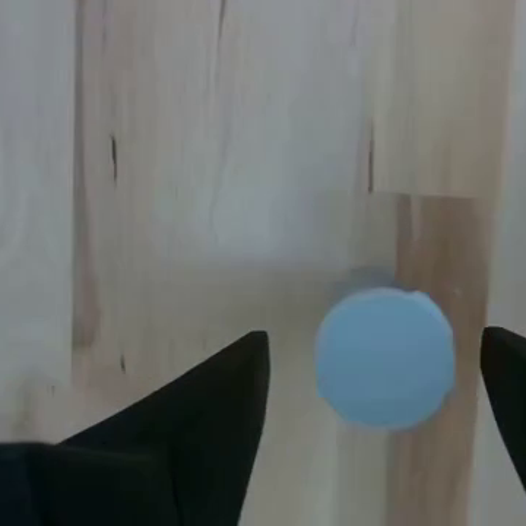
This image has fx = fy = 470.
Are my finger tips less than 0.4 inches off from the pale round cap?
Answer: No
